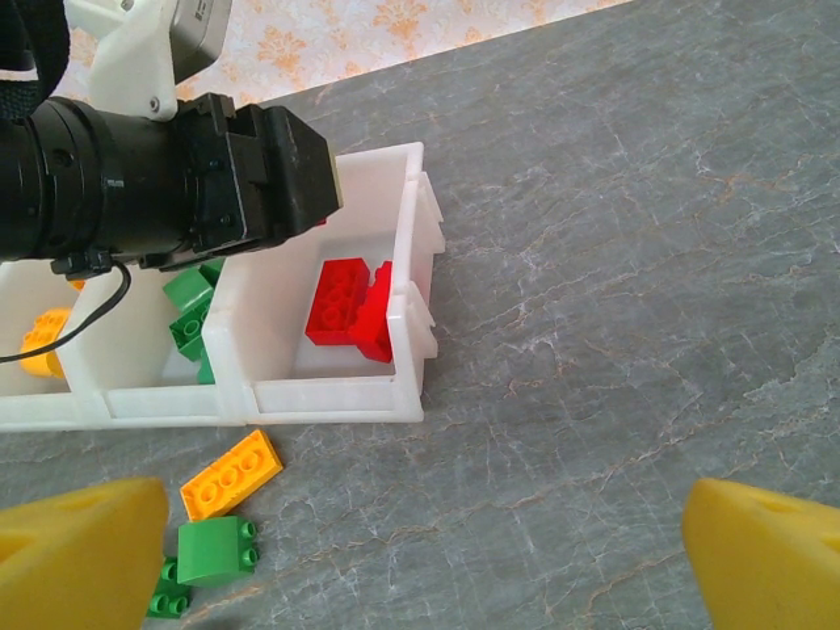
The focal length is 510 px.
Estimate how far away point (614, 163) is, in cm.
39.6
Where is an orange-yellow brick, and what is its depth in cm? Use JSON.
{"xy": [250, 465], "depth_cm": 33.2}
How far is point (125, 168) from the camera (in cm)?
18.9
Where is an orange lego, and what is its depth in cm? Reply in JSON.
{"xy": [50, 322], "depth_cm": 42.1}
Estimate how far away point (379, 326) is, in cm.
33.1
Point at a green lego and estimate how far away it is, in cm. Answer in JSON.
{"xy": [217, 554], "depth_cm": 29.3}
